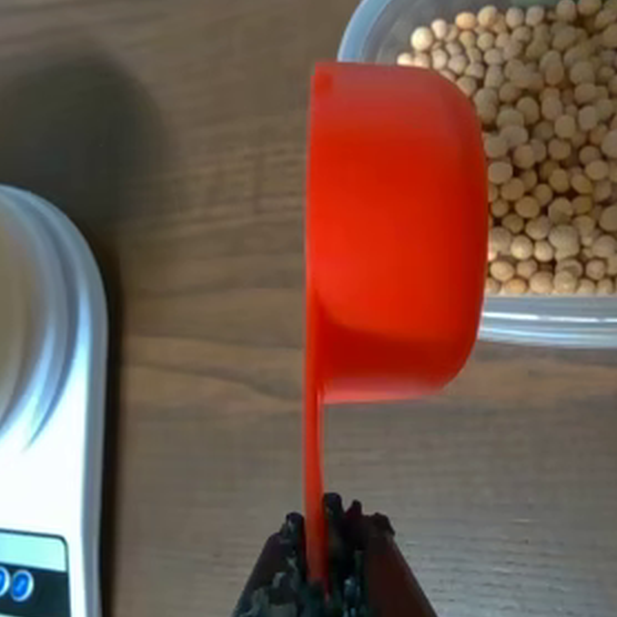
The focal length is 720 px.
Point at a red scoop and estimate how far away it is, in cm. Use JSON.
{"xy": [396, 178], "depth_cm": 10.2}
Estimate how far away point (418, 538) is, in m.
0.264
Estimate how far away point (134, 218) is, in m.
0.337
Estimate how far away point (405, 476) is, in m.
0.269
